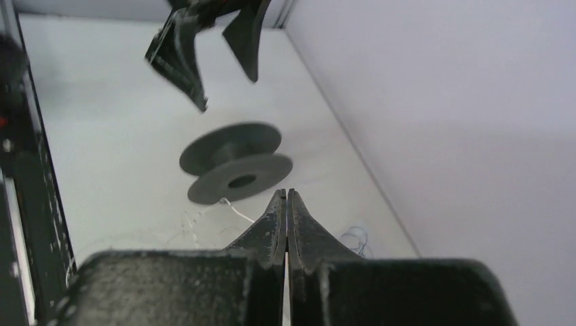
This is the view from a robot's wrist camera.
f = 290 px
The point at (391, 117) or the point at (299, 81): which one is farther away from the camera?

point at (299, 81)

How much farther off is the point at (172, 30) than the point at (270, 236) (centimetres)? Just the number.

19.4

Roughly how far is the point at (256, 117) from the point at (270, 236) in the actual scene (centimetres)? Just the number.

70.1

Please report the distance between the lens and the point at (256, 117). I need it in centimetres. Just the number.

76.9

